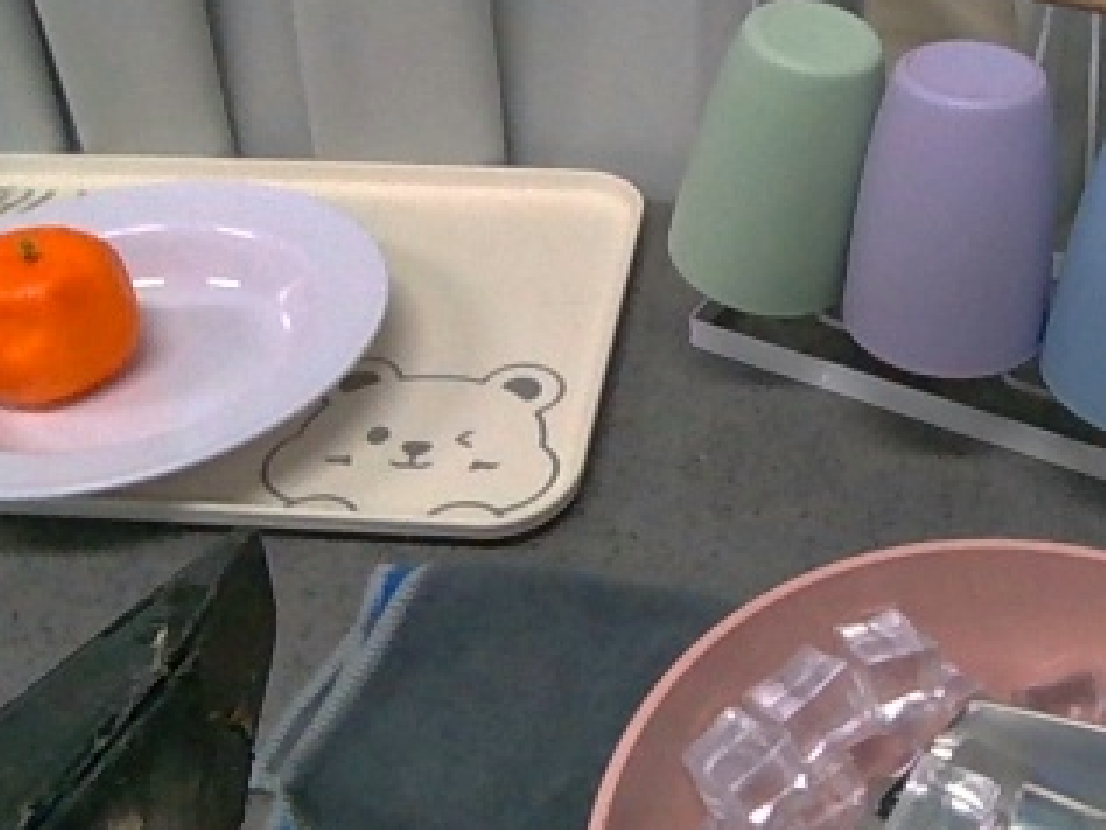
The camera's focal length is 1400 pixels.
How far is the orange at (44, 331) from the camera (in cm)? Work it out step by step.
Actual size ≈ 7.3 cm
Endpoints: (2, 232), (72, 396)
Size in the image = √((72 − 2)² + (396 − 232)²) = 178 px
Distance = focal length × actual size ÷ size in the image = 1400 × 7.3 ÷ 178 = 57.4 cm
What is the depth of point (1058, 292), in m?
0.494
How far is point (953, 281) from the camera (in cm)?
49.3
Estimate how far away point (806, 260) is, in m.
0.537
